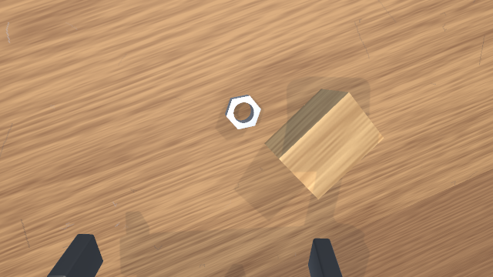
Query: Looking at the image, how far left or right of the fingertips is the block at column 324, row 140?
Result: About 2.2 in to the right, I think.
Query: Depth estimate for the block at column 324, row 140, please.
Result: Its depth is about 4.9 in.
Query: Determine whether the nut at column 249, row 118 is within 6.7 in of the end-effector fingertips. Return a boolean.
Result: True
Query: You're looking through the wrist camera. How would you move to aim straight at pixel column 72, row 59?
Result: Move 2.5 in to the left and 3.0 in up.
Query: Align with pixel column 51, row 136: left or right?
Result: Left for pixel column 51, row 136.
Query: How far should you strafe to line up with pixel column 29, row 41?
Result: That's 3.2 in to the left.
